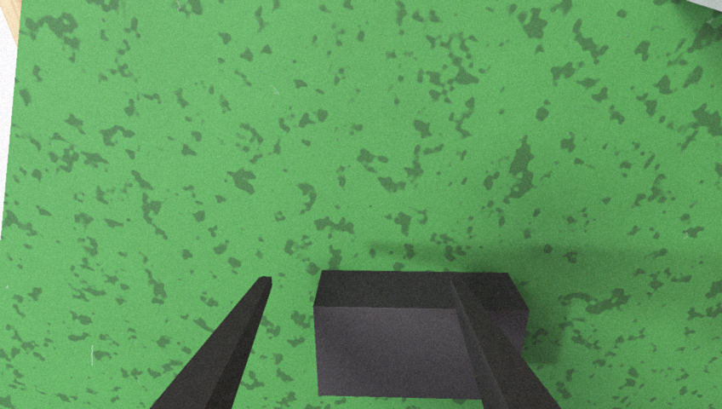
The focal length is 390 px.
Prompt: Is the TCP nearer the spot at x=598, y=289 or the block near x=404, y=331?
Response: It's the block near x=404, y=331 that's closer.

Prompt: Is 30cm more than the distance from the fingertips to the spot at x=688, y=236? True or false?
Response: true

Prompt: How big is the gap between the gripper tips and the spot at x=697, y=383? Report lengths in cm.
Response: That's about 20.6cm.

